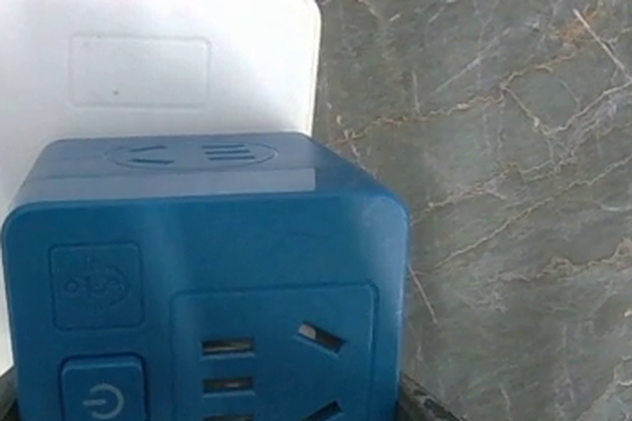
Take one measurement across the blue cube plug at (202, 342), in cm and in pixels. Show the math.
Real span: about 5.8 cm
Endpoints: (13, 350), (400, 335)
Span in pixels = sqrt((400 - 13)^2 + (350 - 335)^2) = 387 px
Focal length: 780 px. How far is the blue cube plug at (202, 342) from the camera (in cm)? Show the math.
Depth = focal length * real span / span in pixels = 780 * 5.8 / 387 = 11.7 cm
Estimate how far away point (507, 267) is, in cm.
23.1
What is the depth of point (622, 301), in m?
0.244
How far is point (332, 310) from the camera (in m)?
0.115
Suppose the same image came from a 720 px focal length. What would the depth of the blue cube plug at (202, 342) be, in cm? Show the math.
Depth = focal length * real span / span in pixels = 720 * 5.8 / 387 = 10.8 cm
